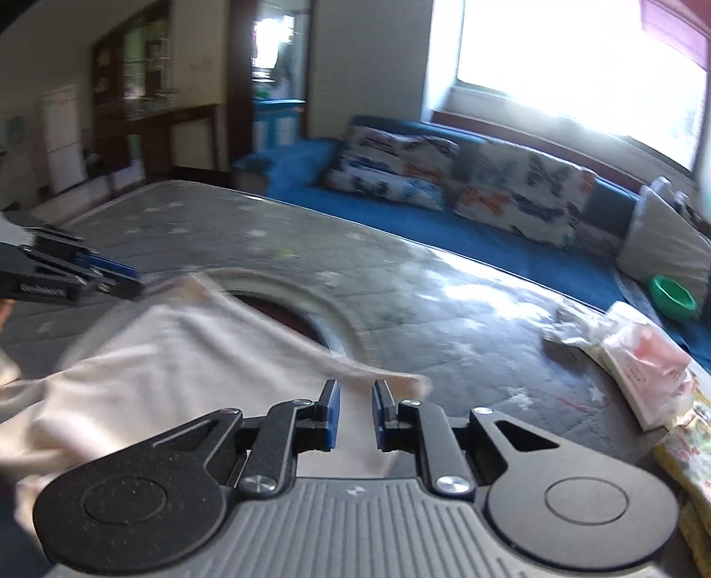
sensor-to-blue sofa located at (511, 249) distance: 1.26 m
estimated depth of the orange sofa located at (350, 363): No orange sofa visible
